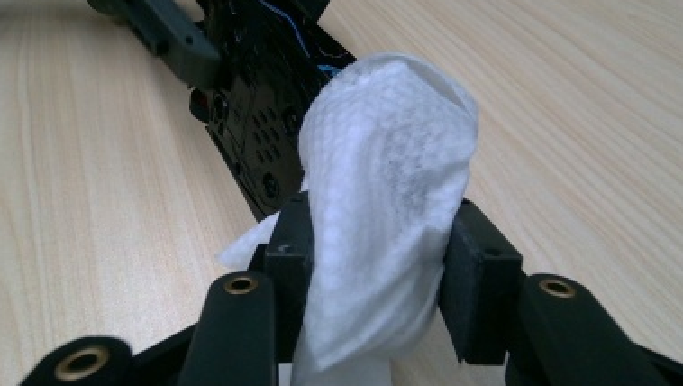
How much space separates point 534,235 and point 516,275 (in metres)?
0.091

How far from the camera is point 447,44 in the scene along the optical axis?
22.4cm

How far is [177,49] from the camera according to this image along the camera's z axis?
13.8cm

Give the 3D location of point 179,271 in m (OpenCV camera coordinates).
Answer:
(-0.061, 0.029, 0.145)

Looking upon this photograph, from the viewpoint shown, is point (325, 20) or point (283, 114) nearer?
point (283, 114)

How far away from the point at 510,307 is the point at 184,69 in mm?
133

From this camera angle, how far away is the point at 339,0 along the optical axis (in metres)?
0.256

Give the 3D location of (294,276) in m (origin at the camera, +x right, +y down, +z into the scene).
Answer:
(-0.008, 0.015, 0.071)

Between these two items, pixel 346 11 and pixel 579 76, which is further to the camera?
pixel 346 11

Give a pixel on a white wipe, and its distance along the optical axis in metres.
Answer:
(382,201), 0.081 metres

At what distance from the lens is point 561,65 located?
8.24 inches

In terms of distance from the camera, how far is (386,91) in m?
0.089

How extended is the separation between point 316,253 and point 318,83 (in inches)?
2.17

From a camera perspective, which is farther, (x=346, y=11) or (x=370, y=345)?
(x=346, y=11)

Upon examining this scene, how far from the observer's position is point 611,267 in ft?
0.465

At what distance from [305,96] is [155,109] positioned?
125 mm

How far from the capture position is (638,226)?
0.151m

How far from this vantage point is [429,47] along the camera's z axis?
22.2cm
